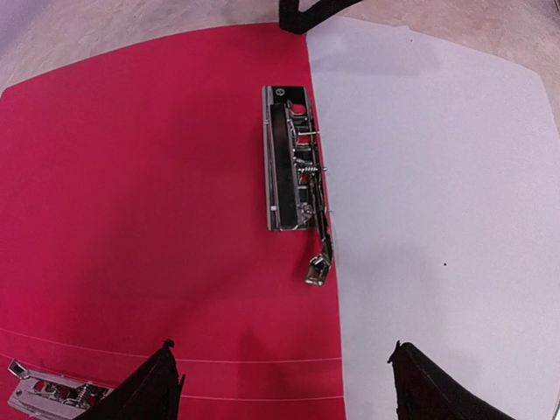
What distance separates point (x=549, y=201) from the camera? Measure in cm.
=> Around 15.5 cm.
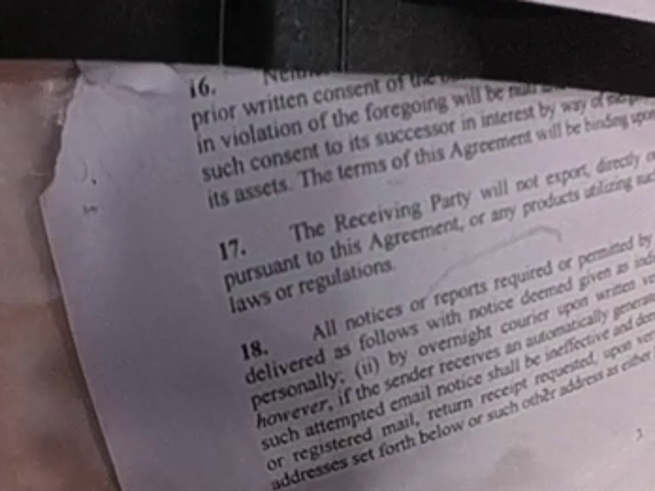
What distance separates point (x=234, y=189) from the camera? Measure in cm.
=> Around 10.4 cm.
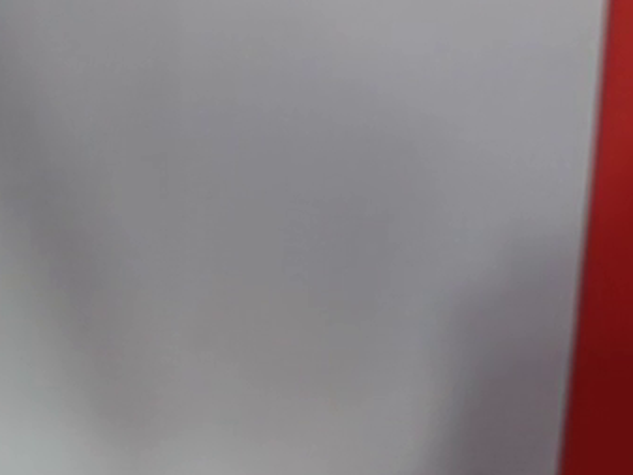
What distance separates point (x=402, y=464) from the camera? Measure in cm.
=> Around 9.7 cm.
